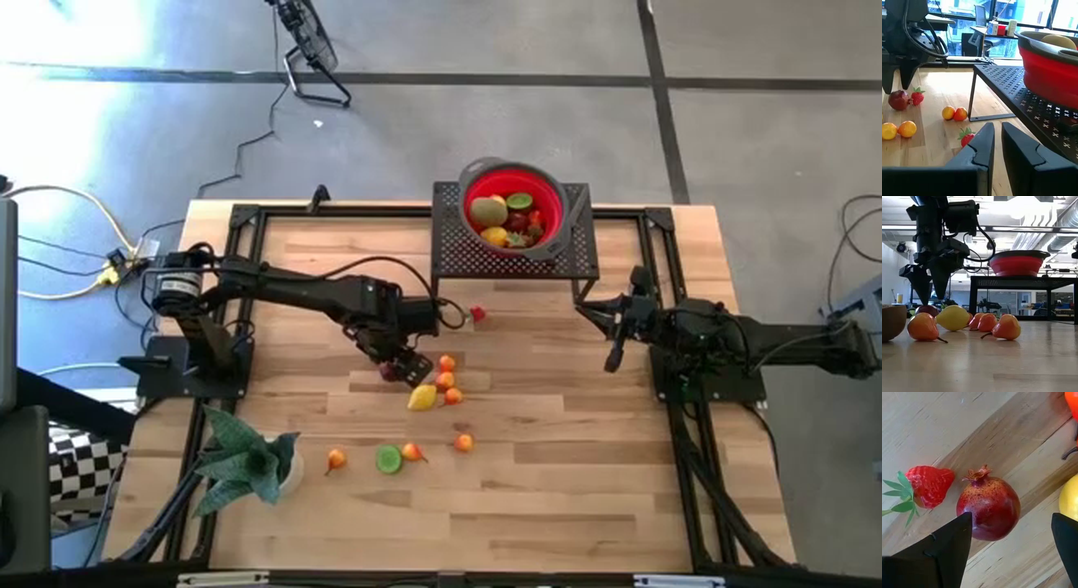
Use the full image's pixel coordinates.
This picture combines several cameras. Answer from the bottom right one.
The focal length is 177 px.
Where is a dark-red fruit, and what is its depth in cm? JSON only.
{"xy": [987, 509], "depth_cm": 11.4}
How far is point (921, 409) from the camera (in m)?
0.122
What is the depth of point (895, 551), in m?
0.160
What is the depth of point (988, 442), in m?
0.138
